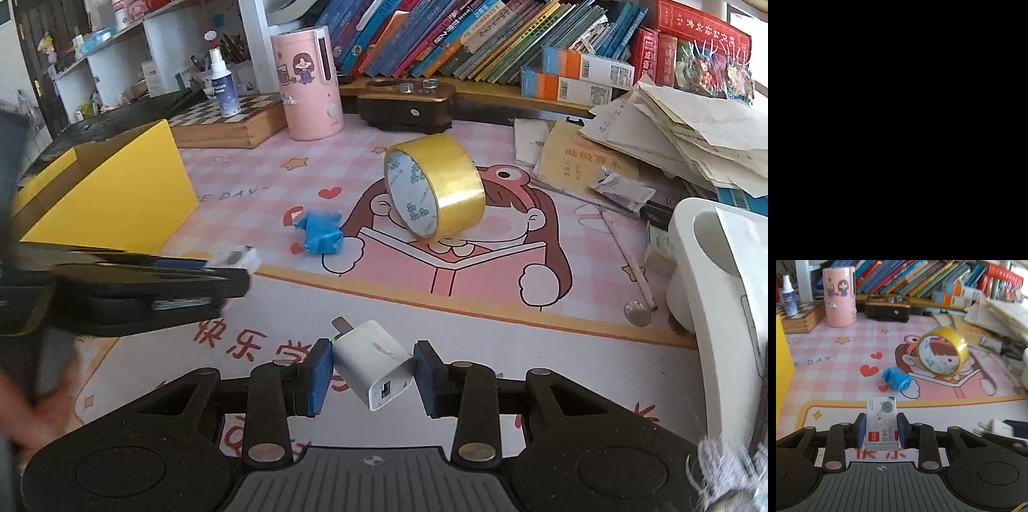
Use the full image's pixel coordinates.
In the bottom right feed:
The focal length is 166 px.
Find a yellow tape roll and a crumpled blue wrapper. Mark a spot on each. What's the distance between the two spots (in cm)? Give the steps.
Yellow tape roll: pixel (943, 351), depth ≈ 35.5 cm
Crumpled blue wrapper: pixel (896, 377), depth ≈ 25.1 cm
Offset across the image ≈ 13.1 cm
Depth offset = 35.5 − 25.1 = 10.4 cm
Distance = √(offset across the image² + depth offset²) = √(13.1² + 10.4²) = 16.7 cm
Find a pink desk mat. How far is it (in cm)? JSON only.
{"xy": [842, 361], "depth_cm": 31.4}
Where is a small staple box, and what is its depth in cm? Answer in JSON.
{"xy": [881, 421], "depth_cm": 13.2}
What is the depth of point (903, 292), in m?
0.545
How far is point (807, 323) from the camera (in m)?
0.383
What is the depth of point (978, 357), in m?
0.346
